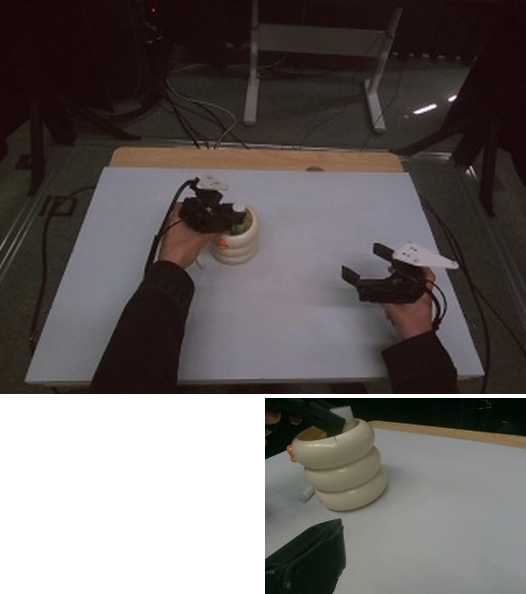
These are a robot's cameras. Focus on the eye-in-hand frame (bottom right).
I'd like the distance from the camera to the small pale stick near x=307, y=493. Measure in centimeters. Roughly 33.2 centimeters
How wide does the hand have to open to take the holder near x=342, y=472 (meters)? Roughly 0.096 meters
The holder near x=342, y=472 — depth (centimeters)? Roughly 25.6 centimeters
